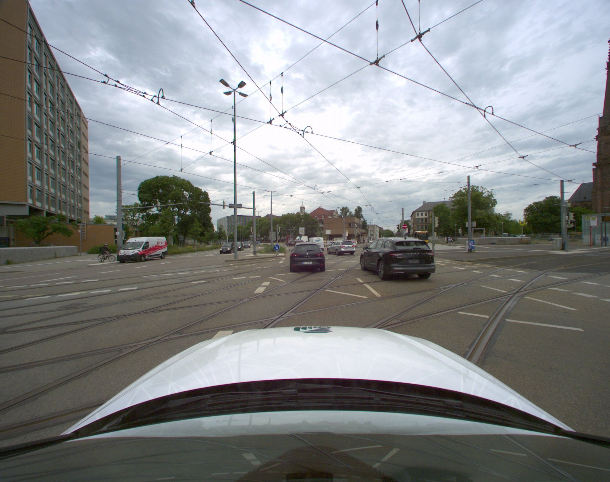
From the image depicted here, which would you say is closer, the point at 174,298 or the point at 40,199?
the point at 174,298

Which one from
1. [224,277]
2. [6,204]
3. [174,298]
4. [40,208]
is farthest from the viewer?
[40,208]

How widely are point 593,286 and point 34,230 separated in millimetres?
55058

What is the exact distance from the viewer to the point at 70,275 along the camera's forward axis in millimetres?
11985

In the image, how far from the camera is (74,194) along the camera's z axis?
185 ft

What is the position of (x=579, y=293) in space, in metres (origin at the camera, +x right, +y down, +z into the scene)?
(6.95, 1.37, 5.87)

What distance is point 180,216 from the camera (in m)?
71.2

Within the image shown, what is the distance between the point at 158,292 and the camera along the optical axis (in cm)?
686

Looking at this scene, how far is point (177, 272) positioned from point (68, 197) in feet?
215

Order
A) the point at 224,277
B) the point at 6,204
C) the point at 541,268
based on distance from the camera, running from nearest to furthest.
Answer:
the point at 224,277, the point at 541,268, the point at 6,204

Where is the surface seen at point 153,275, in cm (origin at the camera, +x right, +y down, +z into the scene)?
(-742, 168, 1089)

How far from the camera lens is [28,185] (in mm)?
34552

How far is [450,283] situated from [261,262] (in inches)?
462

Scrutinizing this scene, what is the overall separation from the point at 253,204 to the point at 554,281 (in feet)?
80.4

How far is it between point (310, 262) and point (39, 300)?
8.61m

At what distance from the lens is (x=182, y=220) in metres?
58.1

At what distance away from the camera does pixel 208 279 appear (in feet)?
30.6

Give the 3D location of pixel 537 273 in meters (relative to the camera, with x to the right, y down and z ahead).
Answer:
(9.31, 1.36, 9.32)

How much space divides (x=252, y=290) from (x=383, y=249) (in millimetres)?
5112

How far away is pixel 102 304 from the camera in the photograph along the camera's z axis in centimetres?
582

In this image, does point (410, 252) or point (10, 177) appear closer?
point (410, 252)

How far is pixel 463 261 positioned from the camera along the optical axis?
14147mm

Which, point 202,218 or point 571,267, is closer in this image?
point 571,267
